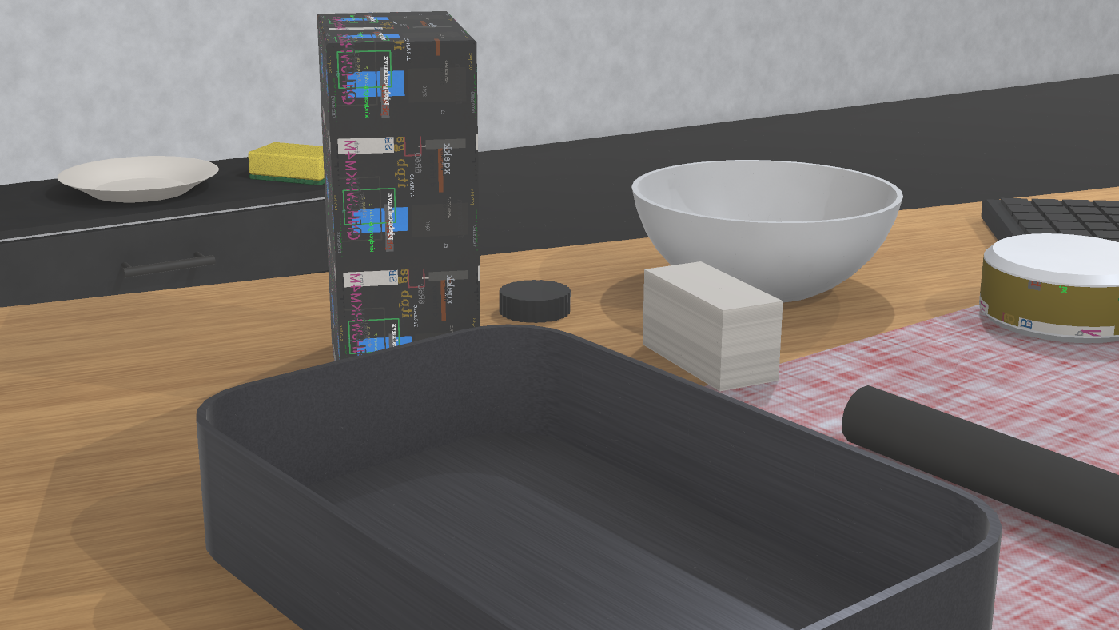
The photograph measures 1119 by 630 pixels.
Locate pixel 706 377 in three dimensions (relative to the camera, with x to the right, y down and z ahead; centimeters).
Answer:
(6.7, 2.9, 69.2)

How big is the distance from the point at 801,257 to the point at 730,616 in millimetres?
315

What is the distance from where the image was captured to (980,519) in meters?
0.455

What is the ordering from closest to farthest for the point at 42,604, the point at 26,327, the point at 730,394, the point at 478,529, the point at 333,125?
the point at 42,604
the point at 478,529
the point at 333,125
the point at 730,394
the point at 26,327

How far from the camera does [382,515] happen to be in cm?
55.4

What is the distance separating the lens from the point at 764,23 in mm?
4953

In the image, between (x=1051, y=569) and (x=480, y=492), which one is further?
(x=480, y=492)

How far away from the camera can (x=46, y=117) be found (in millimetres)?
3829

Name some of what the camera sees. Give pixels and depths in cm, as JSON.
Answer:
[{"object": "cap", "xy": [535, 301], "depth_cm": 77.1}, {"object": "box", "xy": [399, 177], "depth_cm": 62.3}]

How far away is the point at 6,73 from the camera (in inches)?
147.60

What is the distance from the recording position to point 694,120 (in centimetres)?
491.0

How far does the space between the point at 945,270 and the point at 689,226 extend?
183 mm

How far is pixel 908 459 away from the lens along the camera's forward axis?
1.942ft

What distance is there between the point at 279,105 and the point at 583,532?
3746mm

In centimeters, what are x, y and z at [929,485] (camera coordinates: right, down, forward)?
(11.5, 5.3, 47.4)

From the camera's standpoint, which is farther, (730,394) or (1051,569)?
(730,394)

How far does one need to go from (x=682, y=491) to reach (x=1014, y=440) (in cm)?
12.5

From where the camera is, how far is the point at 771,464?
1.729 ft
